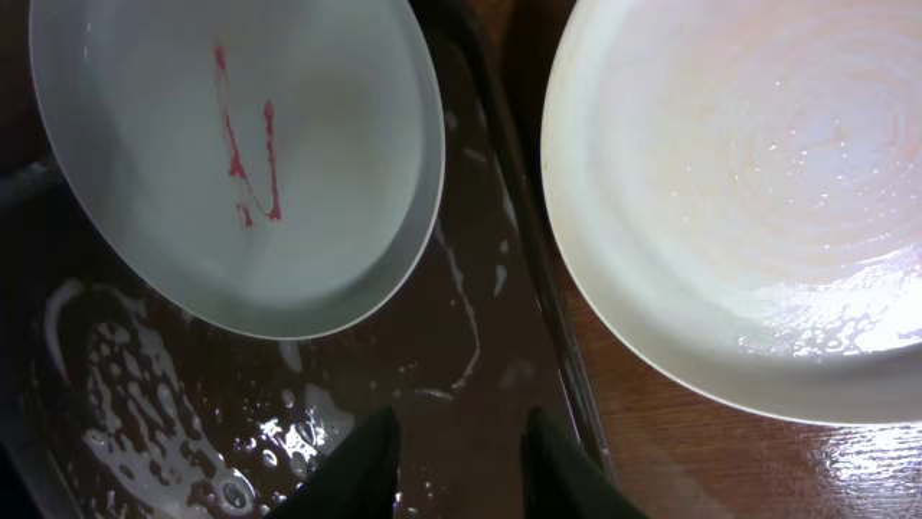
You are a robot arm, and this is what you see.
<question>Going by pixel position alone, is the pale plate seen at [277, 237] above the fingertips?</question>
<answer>yes</answer>
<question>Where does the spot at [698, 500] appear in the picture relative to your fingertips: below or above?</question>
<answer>below</answer>
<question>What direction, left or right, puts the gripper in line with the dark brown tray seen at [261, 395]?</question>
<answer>left</answer>
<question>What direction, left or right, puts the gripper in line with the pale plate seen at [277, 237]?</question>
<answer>left</answer>
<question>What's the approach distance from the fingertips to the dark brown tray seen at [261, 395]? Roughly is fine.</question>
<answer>about 13 cm</answer>
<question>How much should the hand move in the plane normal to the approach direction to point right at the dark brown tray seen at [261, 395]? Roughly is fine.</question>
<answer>left 11 cm, then down 11 cm</answer>
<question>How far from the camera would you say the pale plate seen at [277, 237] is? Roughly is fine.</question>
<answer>about 23 cm</answer>
